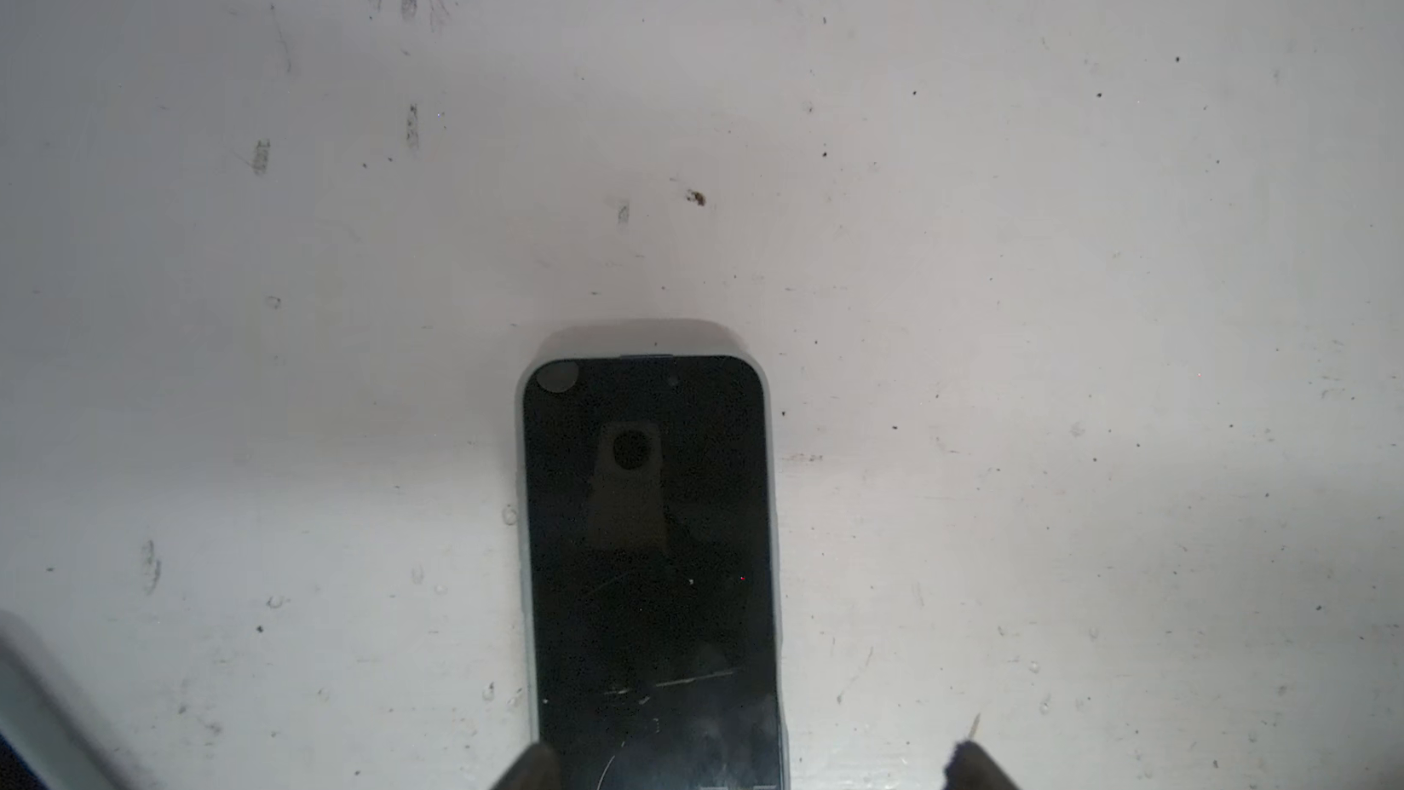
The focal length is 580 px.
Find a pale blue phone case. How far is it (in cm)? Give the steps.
Location: (652, 616)
Edges: (526, 635), (778, 619)
Apparent size = sqrt((778 - 526)**2 + (635 - 619)**2) = 253 px
True size ~ 7.4 cm
Depth = focal length * true size / apparent size = 580 * 7.4 / 253 = 17.0 cm
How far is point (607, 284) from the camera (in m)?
0.178
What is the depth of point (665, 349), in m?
0.181
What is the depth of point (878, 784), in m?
0.193
